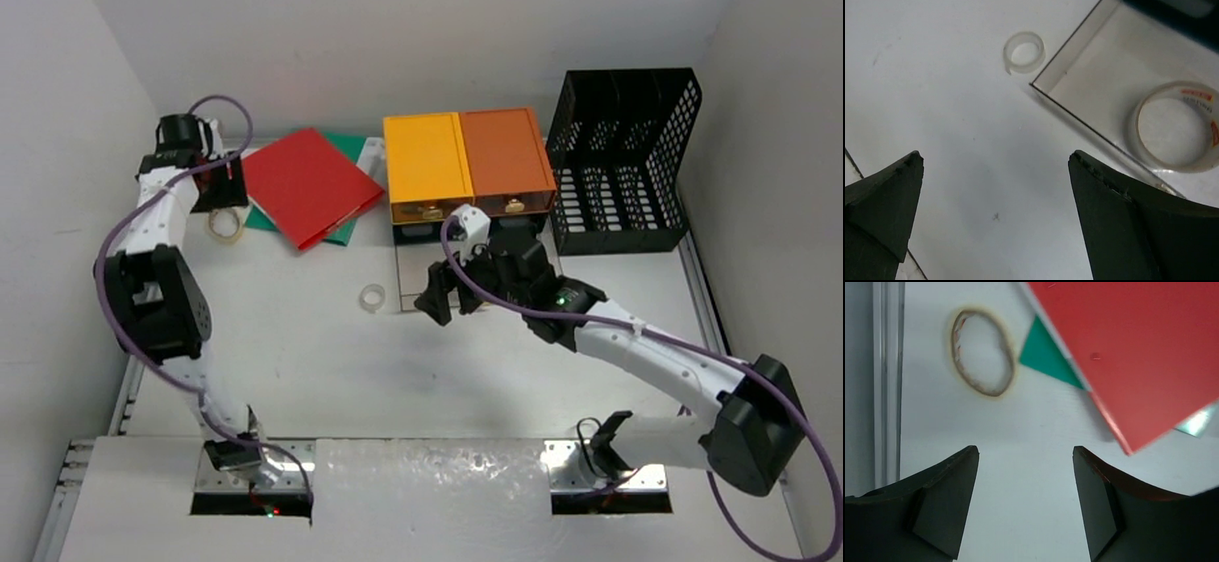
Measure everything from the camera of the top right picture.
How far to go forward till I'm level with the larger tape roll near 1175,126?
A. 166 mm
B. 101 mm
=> B.
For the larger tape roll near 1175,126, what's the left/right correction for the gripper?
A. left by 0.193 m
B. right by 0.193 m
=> B.
